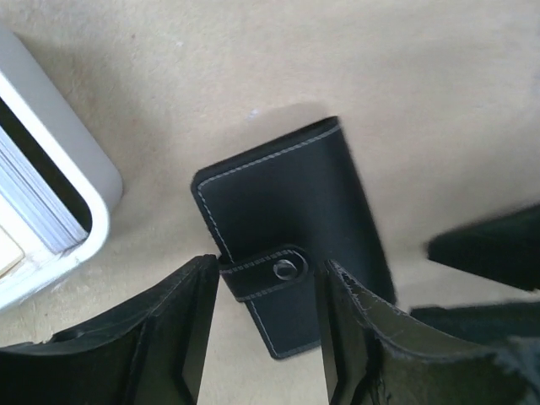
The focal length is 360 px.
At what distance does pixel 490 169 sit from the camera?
194 millimetres

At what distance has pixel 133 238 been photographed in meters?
0.182

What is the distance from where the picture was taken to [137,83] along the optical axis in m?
0.164

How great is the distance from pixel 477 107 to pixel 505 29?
39 mm

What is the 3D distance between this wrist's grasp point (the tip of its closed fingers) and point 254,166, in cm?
4.2

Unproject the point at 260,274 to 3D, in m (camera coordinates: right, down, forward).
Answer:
(-0.004, 0.033, 0.167)

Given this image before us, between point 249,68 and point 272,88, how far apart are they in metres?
0.013

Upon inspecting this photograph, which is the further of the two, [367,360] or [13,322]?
[13,322]

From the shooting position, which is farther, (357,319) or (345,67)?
(345,67)

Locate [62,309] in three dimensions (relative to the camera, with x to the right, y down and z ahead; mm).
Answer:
(-106, 55, 188)

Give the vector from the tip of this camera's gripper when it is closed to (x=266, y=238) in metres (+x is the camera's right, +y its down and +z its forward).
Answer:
(0.000, -0.009, 0.019)

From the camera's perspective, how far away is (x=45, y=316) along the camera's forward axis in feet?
0.616

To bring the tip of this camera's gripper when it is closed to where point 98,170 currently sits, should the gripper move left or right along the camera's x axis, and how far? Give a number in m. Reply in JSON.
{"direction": "left", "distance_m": 0.063}

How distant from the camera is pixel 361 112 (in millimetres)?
178

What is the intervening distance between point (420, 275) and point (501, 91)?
0.356ft

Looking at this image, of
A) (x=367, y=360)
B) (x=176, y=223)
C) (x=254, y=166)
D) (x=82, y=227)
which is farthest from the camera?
(x=176, y=223)

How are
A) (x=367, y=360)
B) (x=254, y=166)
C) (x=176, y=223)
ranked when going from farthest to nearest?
(x=176, y=223) → (x=254, y=166) → (x=367, y=360)

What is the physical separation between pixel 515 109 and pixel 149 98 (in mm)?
186

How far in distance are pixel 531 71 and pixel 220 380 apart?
0.787 feet

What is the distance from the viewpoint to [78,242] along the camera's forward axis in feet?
0.393

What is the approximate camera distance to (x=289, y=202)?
6.40 inches

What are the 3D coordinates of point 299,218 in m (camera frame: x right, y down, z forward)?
(0.013, 0.008, 0.166)

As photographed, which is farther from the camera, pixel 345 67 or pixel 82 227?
pixel 345 67

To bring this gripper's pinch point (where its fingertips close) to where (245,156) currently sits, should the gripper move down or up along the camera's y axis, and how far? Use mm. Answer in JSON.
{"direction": "up", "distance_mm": 46}

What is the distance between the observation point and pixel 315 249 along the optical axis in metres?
0.172

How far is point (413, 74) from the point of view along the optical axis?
6.93 inches

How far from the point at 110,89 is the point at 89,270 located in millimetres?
89
